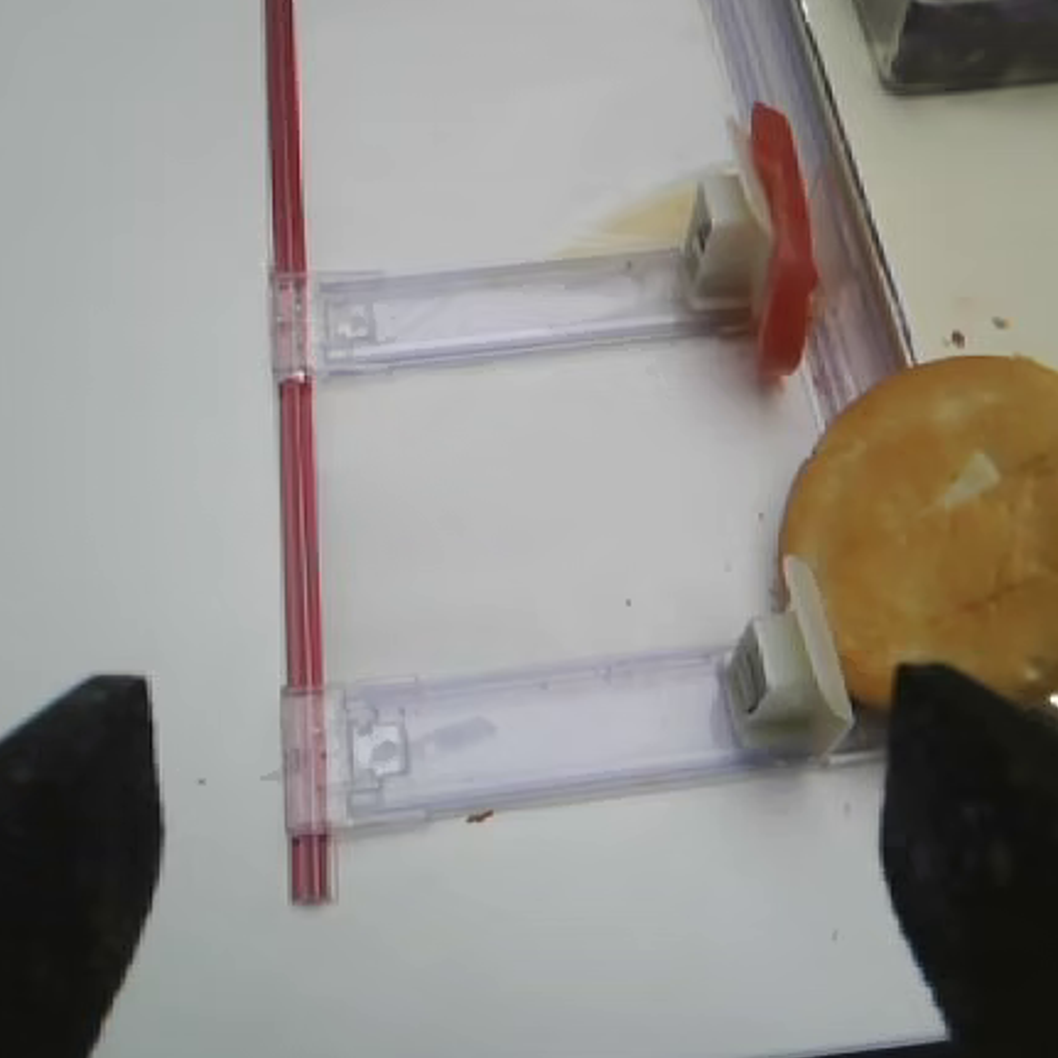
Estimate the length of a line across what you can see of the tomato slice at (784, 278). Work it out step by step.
Real size ≈ 8.1 cm
Edges: (782, 113), (786, 373)
Size in the image = √((786 − 782)² + (373 − 113)²) = 260 px
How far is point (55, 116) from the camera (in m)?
0.43
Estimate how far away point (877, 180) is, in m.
0.41
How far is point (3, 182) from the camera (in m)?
0.42
